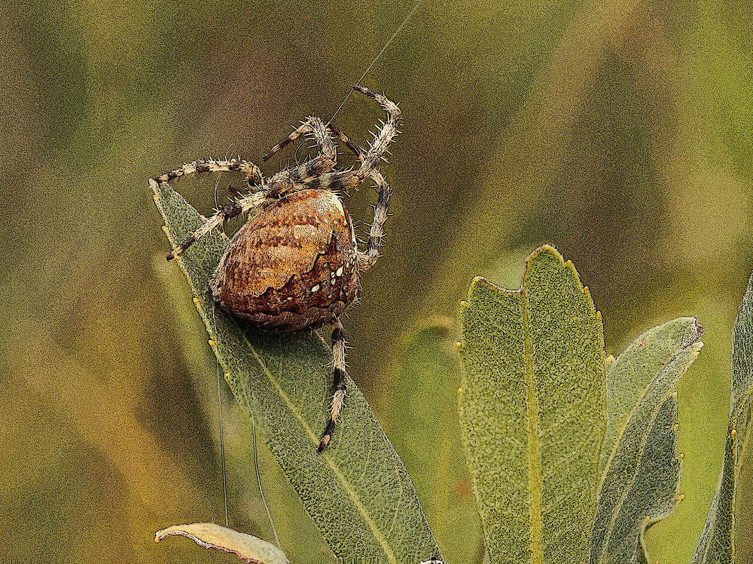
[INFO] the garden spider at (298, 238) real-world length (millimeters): 30
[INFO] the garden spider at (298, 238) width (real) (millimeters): 19
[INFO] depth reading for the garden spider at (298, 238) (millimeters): 99
